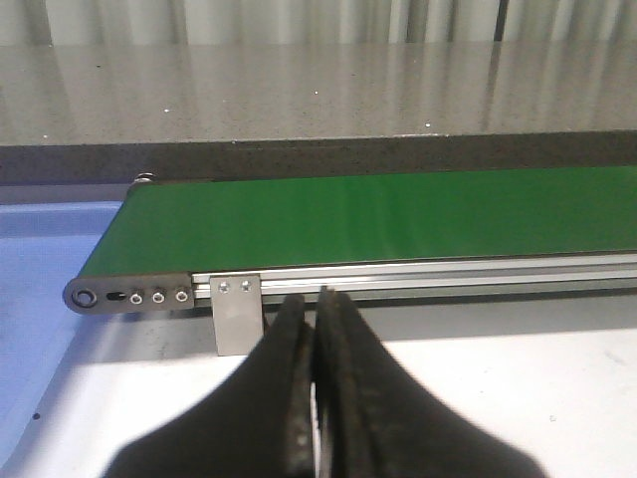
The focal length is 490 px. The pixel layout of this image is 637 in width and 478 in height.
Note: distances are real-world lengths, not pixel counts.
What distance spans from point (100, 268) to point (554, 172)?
0.40 m

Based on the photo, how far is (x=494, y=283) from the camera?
350 mm

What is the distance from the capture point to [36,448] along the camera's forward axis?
0.29 metres

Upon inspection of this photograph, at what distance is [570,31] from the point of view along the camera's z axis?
1.10 m

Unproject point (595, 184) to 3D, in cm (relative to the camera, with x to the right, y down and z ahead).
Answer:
(24.9, -2.9, 44.4)

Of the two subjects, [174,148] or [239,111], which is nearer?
[174,148]

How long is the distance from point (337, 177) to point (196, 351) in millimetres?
200

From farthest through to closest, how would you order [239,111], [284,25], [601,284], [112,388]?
[284,25]
[239,111]
[601,284]
[112,388]

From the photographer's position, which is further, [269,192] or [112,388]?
[269,192]

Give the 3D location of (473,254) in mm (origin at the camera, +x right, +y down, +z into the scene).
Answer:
(107, 26, 342)

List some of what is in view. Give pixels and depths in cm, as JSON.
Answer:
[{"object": "green conveyor belt", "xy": [398, 213], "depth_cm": 39.6}, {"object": "blue tray", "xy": [45, 259], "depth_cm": 46.8}]

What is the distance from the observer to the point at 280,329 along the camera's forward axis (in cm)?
10.1

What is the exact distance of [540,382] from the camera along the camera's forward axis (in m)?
0.33

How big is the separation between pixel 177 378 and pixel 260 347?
271 millimetres

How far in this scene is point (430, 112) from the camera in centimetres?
58.0

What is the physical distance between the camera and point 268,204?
414 millimetres

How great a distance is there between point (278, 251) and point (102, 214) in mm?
253

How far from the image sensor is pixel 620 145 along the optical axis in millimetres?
521
